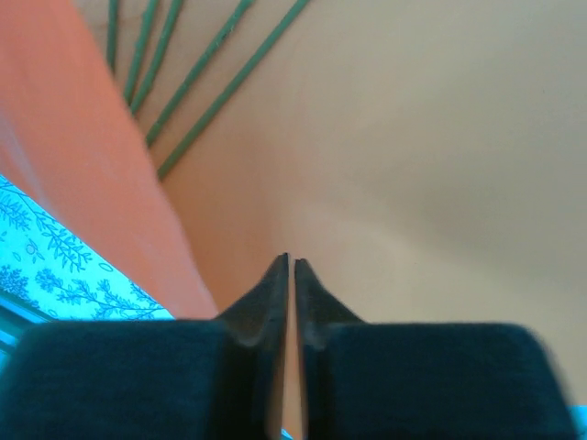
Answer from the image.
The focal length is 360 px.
- I want to know how far the point at (269, 211) is from the camera. [mm]
- 232 millimetres
- Distance between the point at (269, 211) and the point at (355, 234) please
[mm]
- 56 millimetres
- What distance separates the point at (511, 278) from the point at (243, 102), in mm?
- 193 millimetres
- How far into the scene is the point at (65, 270), counting from the camera, in mm?
- 267 millimetres
- Depth reading at the point at (316, 122), in mm?
- 218 millimetres
- Of the point at (99, 375) and the point at (355, 234), which lies nearer to the camera?
- the point at (99, 375)
